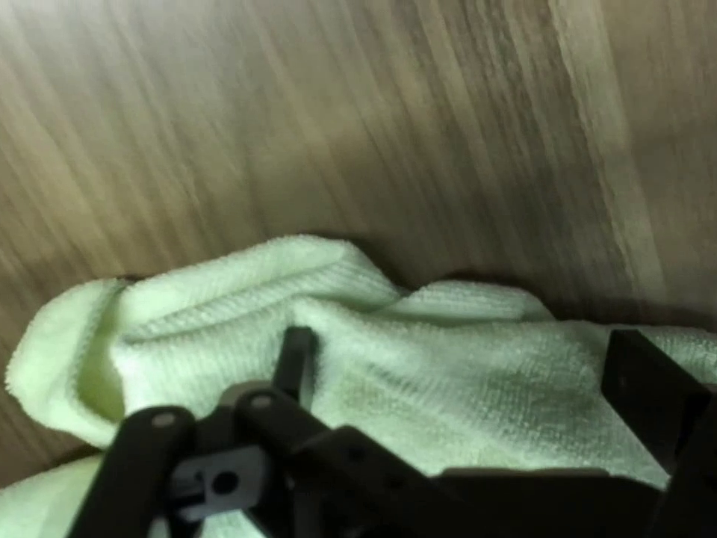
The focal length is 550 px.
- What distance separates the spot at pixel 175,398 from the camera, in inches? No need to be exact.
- 6 in
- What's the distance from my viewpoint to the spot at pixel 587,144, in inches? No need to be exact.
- 7 in
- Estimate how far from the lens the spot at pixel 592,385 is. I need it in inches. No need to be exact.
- 6 in
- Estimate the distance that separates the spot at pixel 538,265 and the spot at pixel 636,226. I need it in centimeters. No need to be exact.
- 3 cm
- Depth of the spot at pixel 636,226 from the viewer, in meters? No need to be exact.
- 0.18 m
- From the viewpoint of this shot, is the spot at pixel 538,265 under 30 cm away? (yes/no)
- yes
